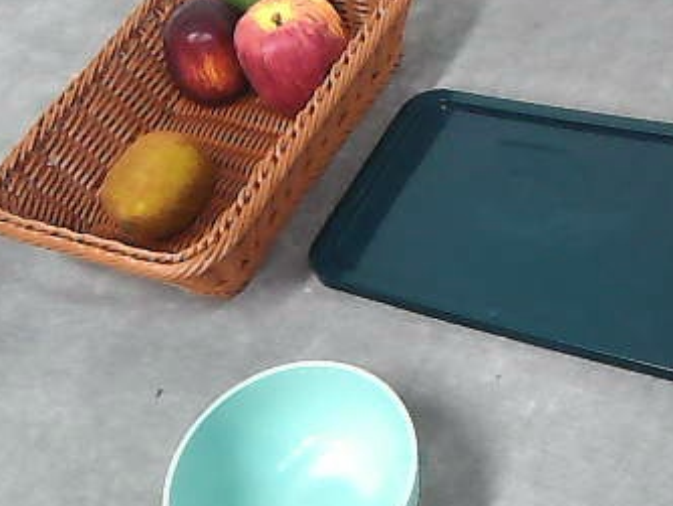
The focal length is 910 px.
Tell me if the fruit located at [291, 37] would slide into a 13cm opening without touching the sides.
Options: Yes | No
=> Yes
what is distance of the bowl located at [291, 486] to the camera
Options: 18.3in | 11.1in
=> 18.3in
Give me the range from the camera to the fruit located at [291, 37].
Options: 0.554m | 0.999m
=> 0.554m
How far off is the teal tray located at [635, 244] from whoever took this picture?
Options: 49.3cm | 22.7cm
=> 49.3cm
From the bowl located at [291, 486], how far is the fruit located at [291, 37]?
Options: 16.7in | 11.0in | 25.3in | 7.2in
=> 11.0in
